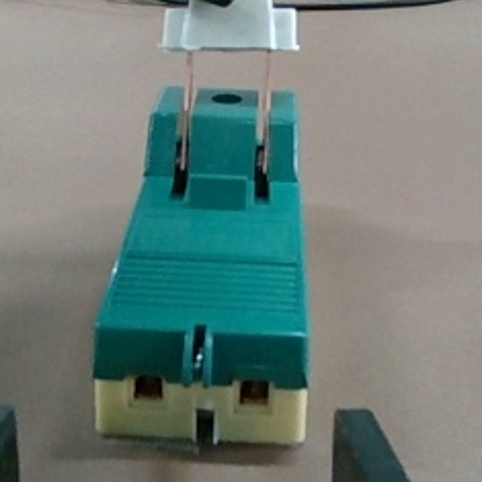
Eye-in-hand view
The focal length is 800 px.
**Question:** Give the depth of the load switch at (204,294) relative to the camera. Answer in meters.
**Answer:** 0.168 m.

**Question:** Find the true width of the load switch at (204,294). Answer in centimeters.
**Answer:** 4.2 cm.

